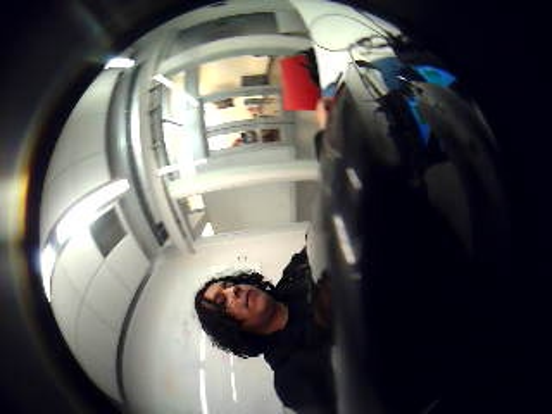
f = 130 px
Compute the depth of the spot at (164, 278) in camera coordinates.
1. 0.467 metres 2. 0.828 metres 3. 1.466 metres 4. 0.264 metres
3
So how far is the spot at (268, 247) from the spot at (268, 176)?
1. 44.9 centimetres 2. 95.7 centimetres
2
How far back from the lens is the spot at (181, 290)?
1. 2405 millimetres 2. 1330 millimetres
2
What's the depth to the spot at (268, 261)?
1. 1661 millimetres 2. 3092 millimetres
1
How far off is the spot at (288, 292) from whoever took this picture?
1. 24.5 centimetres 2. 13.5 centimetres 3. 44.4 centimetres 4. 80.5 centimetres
3
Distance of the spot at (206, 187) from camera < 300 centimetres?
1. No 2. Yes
2
